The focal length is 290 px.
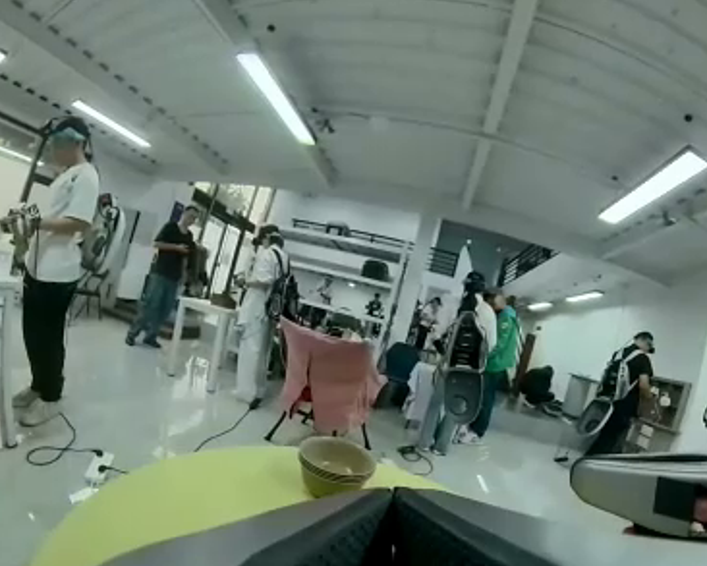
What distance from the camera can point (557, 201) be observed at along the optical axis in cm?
305.6

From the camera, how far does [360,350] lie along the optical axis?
158.7 cm

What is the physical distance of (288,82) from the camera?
2.617 m

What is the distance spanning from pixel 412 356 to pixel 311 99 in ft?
9.986

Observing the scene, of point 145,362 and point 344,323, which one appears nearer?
point 145,362

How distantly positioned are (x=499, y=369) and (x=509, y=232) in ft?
6.991

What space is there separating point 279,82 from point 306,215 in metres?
3.308

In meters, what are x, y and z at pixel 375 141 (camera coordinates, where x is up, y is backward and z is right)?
(1.610, -3.293, 0.225)

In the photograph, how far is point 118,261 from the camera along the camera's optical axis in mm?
4351

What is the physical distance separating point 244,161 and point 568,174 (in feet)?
14.444

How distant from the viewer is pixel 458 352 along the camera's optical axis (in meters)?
2.221

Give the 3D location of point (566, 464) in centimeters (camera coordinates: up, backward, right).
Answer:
(-196.3, -236.1, 240.2)

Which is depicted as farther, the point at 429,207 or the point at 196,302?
the point at 429,207

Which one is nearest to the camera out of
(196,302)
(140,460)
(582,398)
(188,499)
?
(188,499)

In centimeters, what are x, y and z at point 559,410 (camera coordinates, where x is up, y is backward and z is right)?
(-209.9, -401.9, 357.5)

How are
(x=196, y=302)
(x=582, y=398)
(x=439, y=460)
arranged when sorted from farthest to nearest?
(x=582, y=398), (x=196, y=302), (x=439, y=460)

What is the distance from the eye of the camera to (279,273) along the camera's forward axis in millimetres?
2540

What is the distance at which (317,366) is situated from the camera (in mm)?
1630

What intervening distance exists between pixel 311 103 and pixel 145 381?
10.012 ft

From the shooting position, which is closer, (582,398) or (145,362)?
(145,362)

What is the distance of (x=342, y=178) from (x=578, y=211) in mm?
3204

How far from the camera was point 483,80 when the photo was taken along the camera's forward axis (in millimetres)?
1953

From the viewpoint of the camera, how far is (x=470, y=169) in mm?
3177
